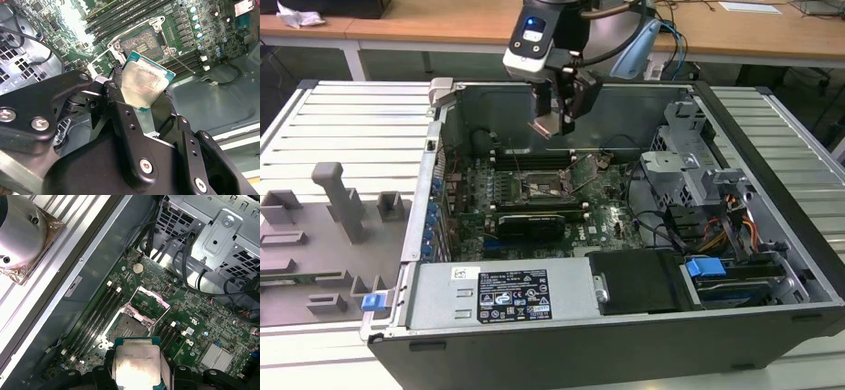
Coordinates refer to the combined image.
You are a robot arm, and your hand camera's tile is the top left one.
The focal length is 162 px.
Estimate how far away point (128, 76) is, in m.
0.14
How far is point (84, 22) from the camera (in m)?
0.25
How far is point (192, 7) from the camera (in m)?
0.23
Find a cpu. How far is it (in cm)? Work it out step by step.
Pixel: (144, 85)
Endpoints: (122, 72), (161, 93)
Span in the image = sqrt((161 - 122)**2 + (93 - 72)**2) = 44 px
Real span ~ 4.1 cm
Depth = focal length * real span / span in the image = 162 * 4.1 / 44 = 15.1 cm
